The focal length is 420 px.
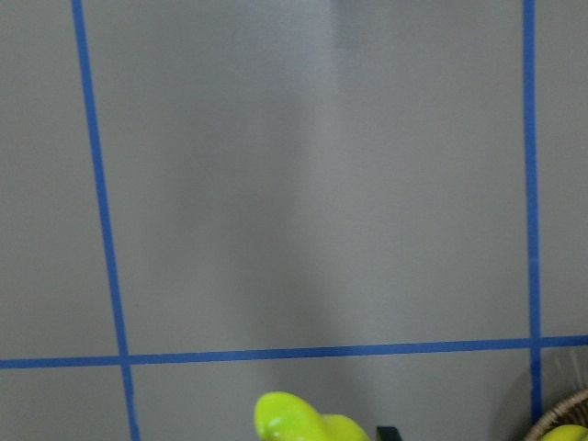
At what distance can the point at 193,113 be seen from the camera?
0.395 metres

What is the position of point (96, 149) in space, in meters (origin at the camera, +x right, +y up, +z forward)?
(-0.189, 0.067, 0.406)

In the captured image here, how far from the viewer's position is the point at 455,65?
374mm

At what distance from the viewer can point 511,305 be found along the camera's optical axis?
1.296 ft

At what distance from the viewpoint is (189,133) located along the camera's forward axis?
15.65 inches

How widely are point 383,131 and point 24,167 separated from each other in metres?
0.347

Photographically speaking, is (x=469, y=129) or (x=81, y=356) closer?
(x=469, y=129)

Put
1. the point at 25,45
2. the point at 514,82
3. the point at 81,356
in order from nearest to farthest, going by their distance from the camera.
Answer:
the point at 514,82 < the point at 25,45 < the point at 81,356

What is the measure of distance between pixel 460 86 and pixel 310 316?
252 mm

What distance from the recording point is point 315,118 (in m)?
0.388

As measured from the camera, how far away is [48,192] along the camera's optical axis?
0.415 metres

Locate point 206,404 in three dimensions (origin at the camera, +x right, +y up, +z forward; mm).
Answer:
(-89, -189, 430)

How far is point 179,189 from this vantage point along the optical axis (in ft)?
1.328

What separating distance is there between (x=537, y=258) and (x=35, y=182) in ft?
1.583

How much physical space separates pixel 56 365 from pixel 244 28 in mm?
385

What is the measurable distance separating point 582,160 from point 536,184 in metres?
0.044

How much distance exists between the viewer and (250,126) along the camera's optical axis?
0.393 meters

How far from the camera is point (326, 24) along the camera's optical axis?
377 mm

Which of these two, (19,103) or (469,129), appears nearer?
(469,129)

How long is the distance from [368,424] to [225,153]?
0.300m

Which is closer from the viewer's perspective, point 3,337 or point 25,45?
point 25,45

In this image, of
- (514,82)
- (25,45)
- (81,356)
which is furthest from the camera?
(81,356)

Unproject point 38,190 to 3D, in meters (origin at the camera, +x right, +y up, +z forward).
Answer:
(-0.251, 0.028, 0.415)
